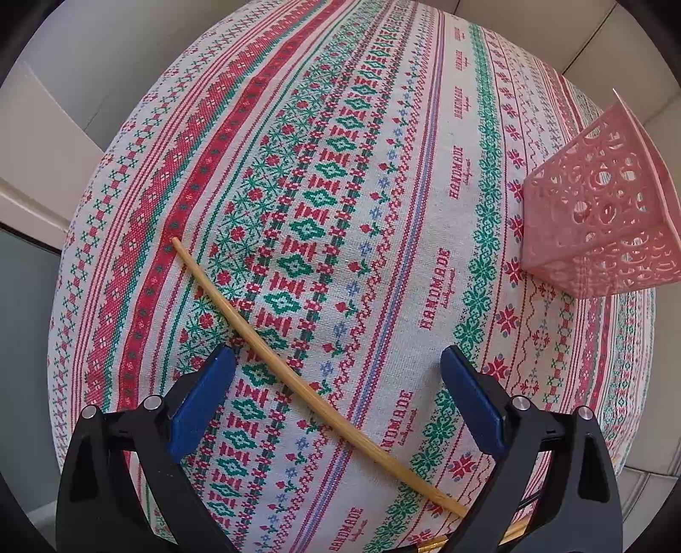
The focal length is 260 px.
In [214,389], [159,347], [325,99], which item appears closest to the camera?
[214,389]

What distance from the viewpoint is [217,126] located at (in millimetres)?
132

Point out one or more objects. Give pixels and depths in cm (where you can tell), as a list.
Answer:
- grey panel (26, 340)
- single wooden chopstick (291, 378): 10.9 cm
- pink perforated holder (605, 213)
- patterned tablecloth (383, 170): 13.5 cm

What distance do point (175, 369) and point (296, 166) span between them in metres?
0.12

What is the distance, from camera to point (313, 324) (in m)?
0.12

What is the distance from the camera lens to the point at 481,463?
11.1 cm

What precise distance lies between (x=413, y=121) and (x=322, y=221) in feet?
0.30

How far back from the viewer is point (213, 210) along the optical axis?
124mm

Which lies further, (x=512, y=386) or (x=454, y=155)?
(x=454, y=155)

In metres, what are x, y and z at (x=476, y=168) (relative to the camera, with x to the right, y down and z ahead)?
(0.086, -0.070, 0.141)

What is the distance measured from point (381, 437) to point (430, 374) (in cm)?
4.0

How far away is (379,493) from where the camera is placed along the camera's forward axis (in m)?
0.10

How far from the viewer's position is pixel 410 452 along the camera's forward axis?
0.364 feet

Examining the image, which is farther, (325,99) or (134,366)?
(325,99)

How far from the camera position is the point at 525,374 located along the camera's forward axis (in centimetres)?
12.2

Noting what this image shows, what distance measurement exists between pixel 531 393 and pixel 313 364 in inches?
5.36

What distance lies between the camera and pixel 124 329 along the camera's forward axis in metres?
0.11

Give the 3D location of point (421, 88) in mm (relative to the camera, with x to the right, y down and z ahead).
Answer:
(59, -139, 149)
